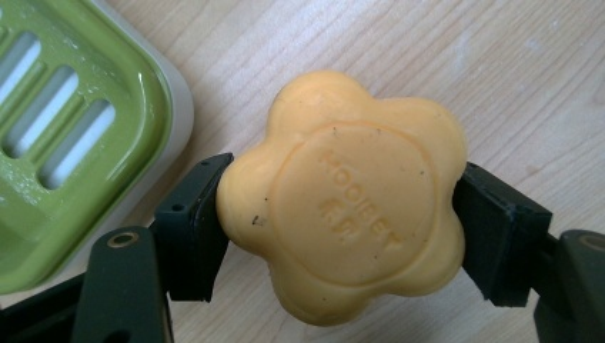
where is the flower-shaped yellow soap relative to the camera? answer as x, y, z in centimetres, using x right, y down, z forward.
0.7, 0.5, 6.8
